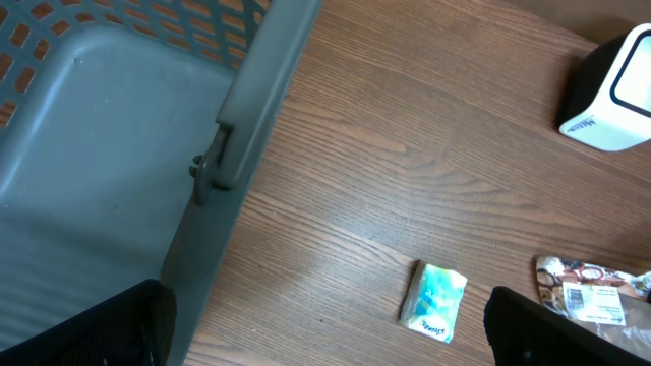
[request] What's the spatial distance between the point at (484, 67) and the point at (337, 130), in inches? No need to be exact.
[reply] 9 inches
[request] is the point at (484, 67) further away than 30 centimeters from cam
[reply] yes
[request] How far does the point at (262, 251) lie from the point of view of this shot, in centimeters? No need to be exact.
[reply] 37 centimeters
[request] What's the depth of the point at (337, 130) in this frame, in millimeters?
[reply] 399 millimeters
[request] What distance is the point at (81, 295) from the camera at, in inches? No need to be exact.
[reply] 13 inches
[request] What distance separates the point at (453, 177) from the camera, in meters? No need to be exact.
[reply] 0.41 meters
